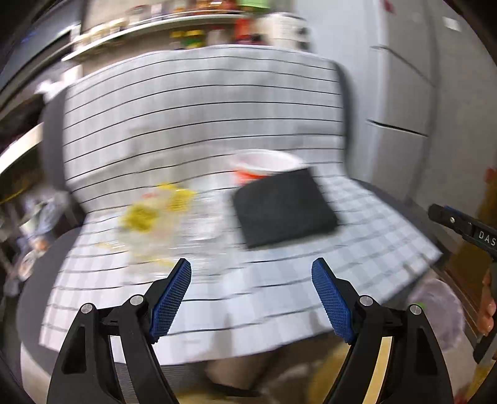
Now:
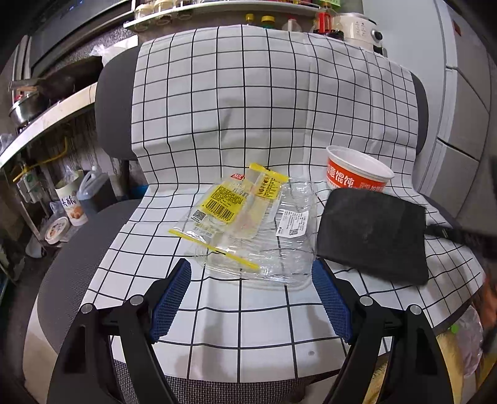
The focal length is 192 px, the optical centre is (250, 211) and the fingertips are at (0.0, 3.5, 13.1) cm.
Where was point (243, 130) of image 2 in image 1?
[155, 152]
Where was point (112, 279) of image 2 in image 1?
[67, 295]
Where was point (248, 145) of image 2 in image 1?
[161, 165]
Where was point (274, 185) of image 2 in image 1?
[183, 199]
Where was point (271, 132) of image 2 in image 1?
[179, 150]
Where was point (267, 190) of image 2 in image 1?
[177, 204]
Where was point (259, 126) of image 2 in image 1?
[167, 146]
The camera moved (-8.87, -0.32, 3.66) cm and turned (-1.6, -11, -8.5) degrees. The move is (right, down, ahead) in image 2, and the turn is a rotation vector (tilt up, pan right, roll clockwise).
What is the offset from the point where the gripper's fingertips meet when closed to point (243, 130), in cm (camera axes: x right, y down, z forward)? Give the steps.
In image 1: (155, 152)
Lens distortion: too large to triangulate
Estimated depth ≈ 31.7 cm
Right of the camera ≈ -1.2 cm
Down from the camera ≈ -14.3 cm
From the fingertips = (right, down, depth) - fingertips = (-1.2, -14.3, 31.7) - (0.0, 3.5, 13.1) = (-1.2, -17.8, 18.6) cm
Would closing now pinch that exact spot? no
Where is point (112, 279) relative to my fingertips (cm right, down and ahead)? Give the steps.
In image 1: (67, 295)
Lens distortion: too large to triangulate
Estimated depth ≈ 19.1 cm
Right of the camera ≈ -18.0 cm
Down from the camera ≈ 8.8 cm
From the fingertips = (right, down, depth) - fingertips = (-18.0, 8.8, 19.1) - (0.0, 3.5, 13.1) = (-18.0, 5.3, 6.0) cm
Would closing now pinch that exact spot? no
